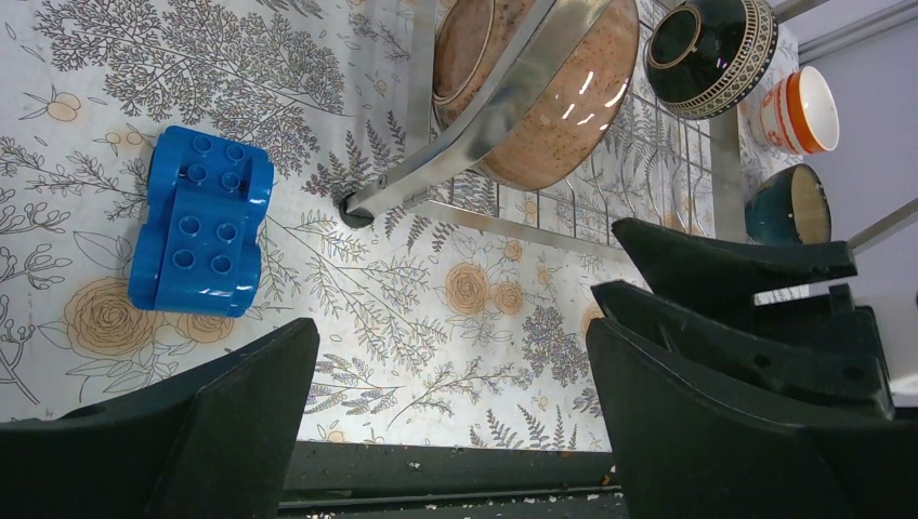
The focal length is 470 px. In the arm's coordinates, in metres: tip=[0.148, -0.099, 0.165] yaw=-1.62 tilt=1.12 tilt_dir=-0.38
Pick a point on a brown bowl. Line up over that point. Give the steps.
Brown bowl: pixel (552, 119)
Spot straight below the gripper: (307, 326)
Offset right in the image ≈ 0.072 m
Offset up in the image ≈ 0.099 m
Image right, in the arm's axes = (cos(yaw), sin(yaw)) = (cos(-1.62), sin(-1.62)) = (-0.049, -0.999)
Image up, in the arm's axes = (-sin(yaw), cos(yaw)) = (0.999, -0.049)
Move = offset right × image right + offset up × image up = 0.072 × (-0.049, -0.999) + 0.099 × (0.999, -0.049) = (0.095, -0.077) m
Target = tip + move = (0.148, -0.099) + (0.095, -0.077) = (0.243, -0.176) m
Distance to move = √(0.095² + (-0.077)²) = 0.122 m
Already lined up (within 0.02 m)? 0.122 ≥ 0.02, so no
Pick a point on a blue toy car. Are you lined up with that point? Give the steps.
Blue toy car: pixel (200, 222)
Spot straight below the gripper: (307, 326)
Offset right in the image ≈ -0.064 m
Offset up in the image ≈ 0.048 m
Image right, in the arm's axes = (cos(yaw), sin(yaw)) = (cos(-1.62), sin(-1.62)) = (-0.049, -0.999)
Image up, in the arm's axes = (-sin(yaw), cos(yaw)) = (0.999, -0.049)
Move = offset right × image right + offset up × image up = -0.064 × (-0.049, -0.999) + 0.048 × (0.999, -0.049) = (0.051, 0.062) m
Target = tip + move = (0.148, -0.099) + (0.051, 0.062) = (0.199, -0.037) m
Distance to move = √(0.051² + 0.062²) = 0.080 m
Lined up (within 0.02 m)? 0.080 ≥ 0.02, so no
